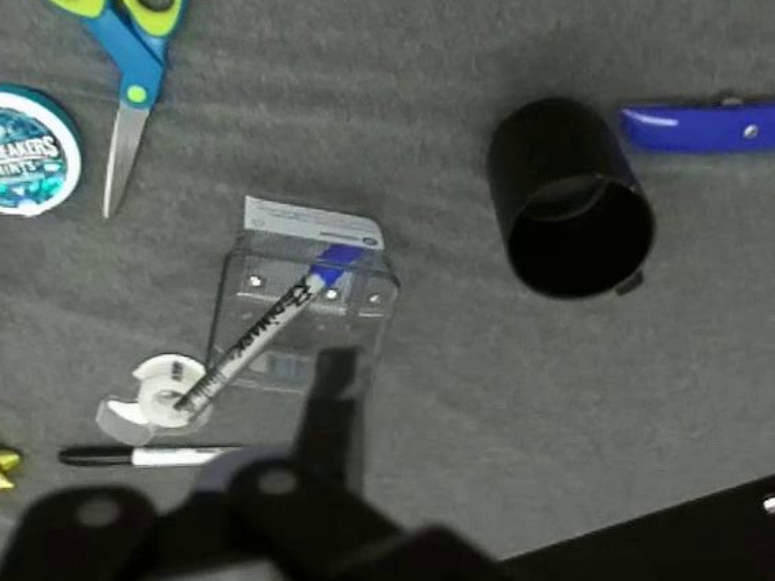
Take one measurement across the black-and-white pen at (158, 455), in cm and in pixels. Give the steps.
Physical size ≈ 11.3 cm
Edges: (58, 455), (218, 455)
Size in the image = 218 - 58 = 160 px
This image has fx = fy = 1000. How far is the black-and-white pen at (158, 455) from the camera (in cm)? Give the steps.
Depth = focal length × physical size / size in the image = 1000 × 11.3 / 160 = 70.6 cm
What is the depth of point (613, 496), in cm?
83.6
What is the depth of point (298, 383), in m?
0.673
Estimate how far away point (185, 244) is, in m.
0.639
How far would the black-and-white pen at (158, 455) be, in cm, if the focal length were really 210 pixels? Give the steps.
Depth = focal length × physical size / size in the image = 210 × 11.3 / 160 = 14.8 cm
